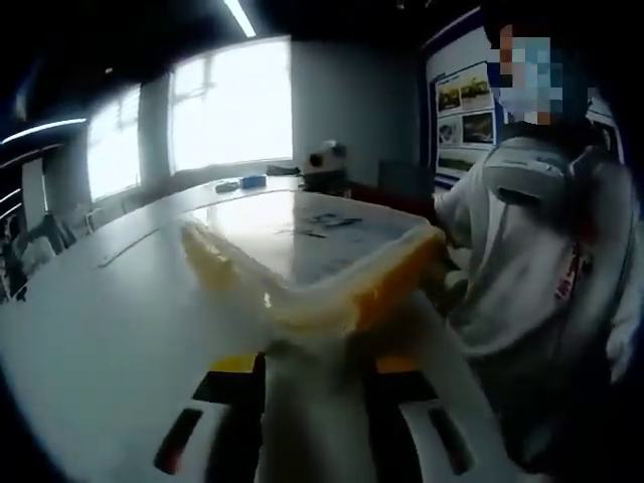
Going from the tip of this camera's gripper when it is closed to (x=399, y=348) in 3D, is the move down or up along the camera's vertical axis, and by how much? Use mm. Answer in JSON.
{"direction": "down", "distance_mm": 27}

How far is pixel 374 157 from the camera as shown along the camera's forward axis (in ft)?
8.213

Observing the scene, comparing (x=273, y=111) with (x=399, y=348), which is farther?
(x=273, y=111)

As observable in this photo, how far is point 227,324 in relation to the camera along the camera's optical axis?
0.184m

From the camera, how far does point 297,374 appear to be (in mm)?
138

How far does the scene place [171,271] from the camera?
0.274 metres

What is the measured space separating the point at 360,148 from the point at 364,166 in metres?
0.246

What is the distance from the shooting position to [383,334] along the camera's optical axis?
173 millimetres

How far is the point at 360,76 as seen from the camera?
2.015 m

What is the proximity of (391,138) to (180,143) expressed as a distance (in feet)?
9.468

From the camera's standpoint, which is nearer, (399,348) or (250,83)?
(399,348)

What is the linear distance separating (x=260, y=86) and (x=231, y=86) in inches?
15.51

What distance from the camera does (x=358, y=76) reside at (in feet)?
6.606

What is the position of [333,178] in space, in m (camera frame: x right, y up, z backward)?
(0.023, 0.141, -0.378)

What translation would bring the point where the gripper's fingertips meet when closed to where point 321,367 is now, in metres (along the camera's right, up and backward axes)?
(0.003, -0.034, -0.020)

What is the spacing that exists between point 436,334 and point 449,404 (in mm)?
73

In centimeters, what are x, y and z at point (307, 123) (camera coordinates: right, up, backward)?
(-17.0, 162.9, -228.6)

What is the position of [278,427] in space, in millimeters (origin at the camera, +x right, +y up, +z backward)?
(-27, -107, -99)

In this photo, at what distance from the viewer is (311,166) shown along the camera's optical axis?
1.229ft

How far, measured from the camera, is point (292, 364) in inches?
5.77

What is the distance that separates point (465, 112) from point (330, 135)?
65.39 inches

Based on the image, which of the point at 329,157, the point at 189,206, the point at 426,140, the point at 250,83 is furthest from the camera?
the point at 426,140

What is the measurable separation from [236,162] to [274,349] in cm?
280.1

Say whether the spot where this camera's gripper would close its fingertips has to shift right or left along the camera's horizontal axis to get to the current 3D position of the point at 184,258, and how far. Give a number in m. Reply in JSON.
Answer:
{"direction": "left", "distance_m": 0.232}

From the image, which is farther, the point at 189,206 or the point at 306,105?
the point at 306,105

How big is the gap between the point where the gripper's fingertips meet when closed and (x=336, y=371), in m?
0.041

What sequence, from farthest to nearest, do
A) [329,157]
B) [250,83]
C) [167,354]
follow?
[250,83], [329,157], [167,354]
